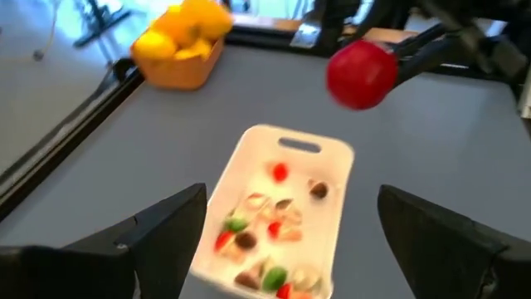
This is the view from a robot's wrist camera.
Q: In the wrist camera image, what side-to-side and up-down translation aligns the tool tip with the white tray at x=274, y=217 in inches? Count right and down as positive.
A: +0, +5
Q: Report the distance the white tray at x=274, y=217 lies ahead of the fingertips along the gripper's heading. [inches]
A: 8
